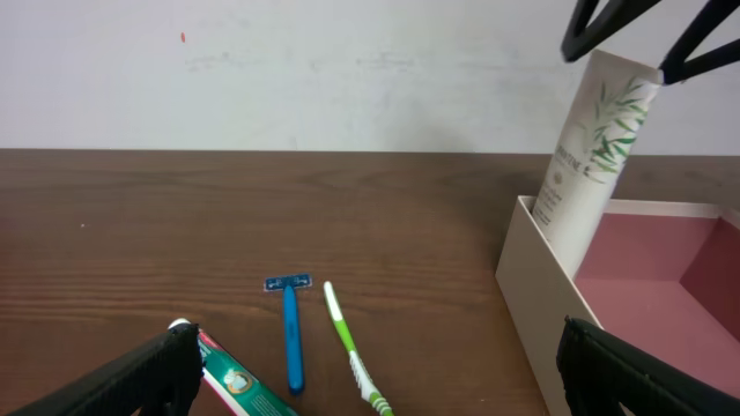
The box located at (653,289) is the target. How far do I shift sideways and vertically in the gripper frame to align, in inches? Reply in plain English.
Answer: To center the box located at (653,289) on the tool axis, the gripper moves 10.8 in to the right and 6.2 in down.
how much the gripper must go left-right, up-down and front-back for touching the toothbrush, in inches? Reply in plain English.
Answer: Move the gripper 0.1 in to the left, 5.8 in down and 4.0 in forward.
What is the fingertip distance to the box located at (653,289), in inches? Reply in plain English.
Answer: About 15.1 in.
